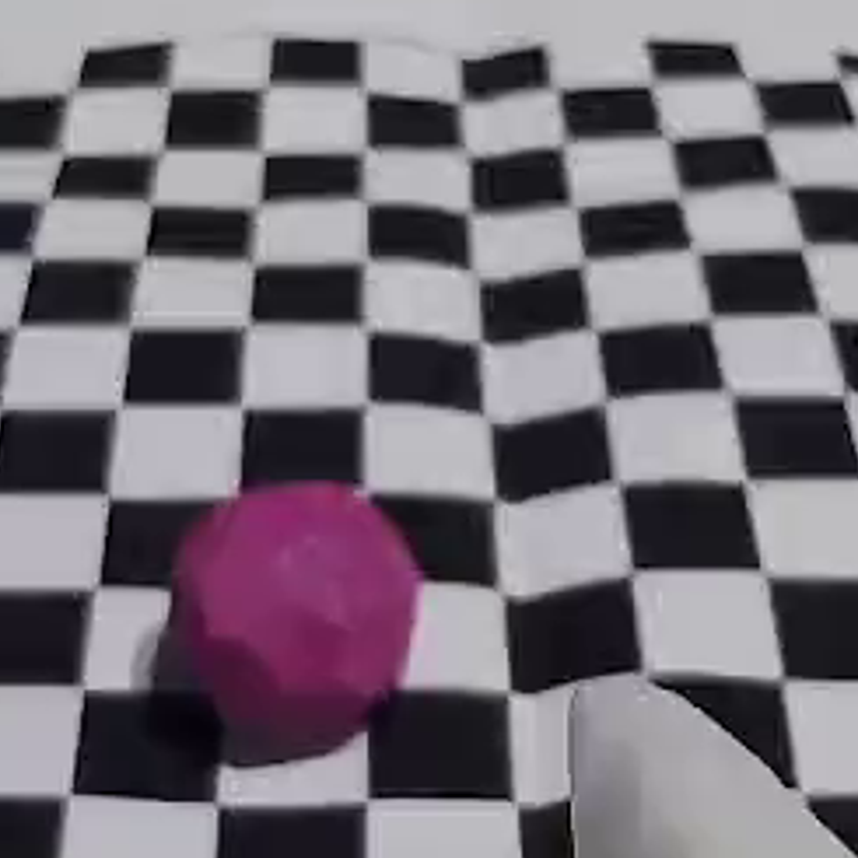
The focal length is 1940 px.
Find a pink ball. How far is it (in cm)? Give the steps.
Position in the image: (295, 583)
Edge pixels: (286, 742), (304, 483)
Apparent size = √((304 − 286)² + (742 − 483)²) = 260 px
Real size ≈ 3.4 cm
Distance from the camera = focal length × real size / apparent size = 1940 × 3.4 / 260 = 25.4 cm
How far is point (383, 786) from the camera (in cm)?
25.5
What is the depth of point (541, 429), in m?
0.312
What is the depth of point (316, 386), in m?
0.317
